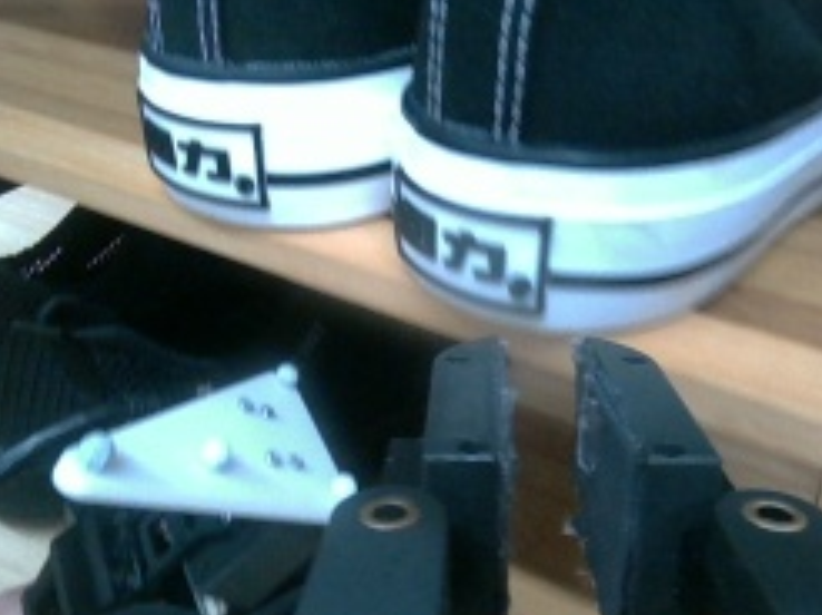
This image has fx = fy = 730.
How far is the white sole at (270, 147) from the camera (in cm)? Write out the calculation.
Actual size ≈ 3.0 cm
Edge pixels: (268, 226), (273, 86)
Apparent size = sqrt((273 - 268)^2 + (226 - 86)^2) = 140 px
Depth = focal length * actual size / apparent size = 730 * 3.0 / 140 = 15.6 cm
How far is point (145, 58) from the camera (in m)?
0.166
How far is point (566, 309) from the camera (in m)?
0.134
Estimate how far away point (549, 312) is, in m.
0.135
